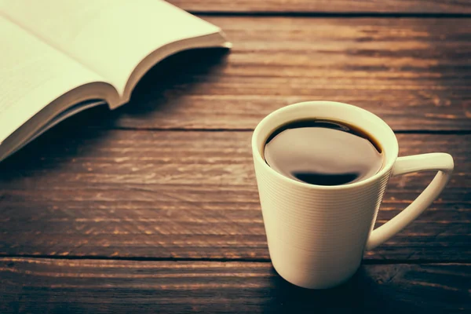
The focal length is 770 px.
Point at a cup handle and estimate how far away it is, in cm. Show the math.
Position in the image: (421, 198)
Edge pixels: (368, 250), (442, 152)
Span in the image = √((442 - 368)² + (250 - 152)²) = 123 px
Actual span ≈ 7.3 cm
Depth = focal length · actual span / span in the image = 770 · 7.3 / 123 = 45.7 cm
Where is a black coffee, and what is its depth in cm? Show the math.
Position in the image: (323, 152)
Edge pixels: (265, 147), (381, 158)
Span in the image = √((381 - 265)² + (158 - 147)²) = 117 px
Actual span ≈ 7.3 cm
Depth = focal length · actual span / span in the image = 770 · 7.3 / 117 = 48.0 cm
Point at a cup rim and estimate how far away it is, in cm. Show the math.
Position in the image: (315, 187)
Edge pixels: (253, 140), (397, 155)
Span in the image = √((397 - 253)² + (155 - 140)²) = 145 px
Actual span ≈ 8.2 cm
Depth = focal length · actual span / span in the image = 770 · 8.2 / 145 = 43.5 cm
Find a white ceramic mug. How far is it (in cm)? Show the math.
Position in the image: (334, 211)
Edge pixels: (272, 260), (396, 142)
Span in the image = √((396 - 272)² + (260 - 142)²) = 171 px
Actual span ≈ 10.1 cm
Depth = focal length · actual span / span in the image = 770 · 10.1 / 171 = 45.5 cm
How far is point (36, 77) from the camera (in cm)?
62.4
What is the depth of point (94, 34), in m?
0.696
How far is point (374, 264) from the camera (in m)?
0.511
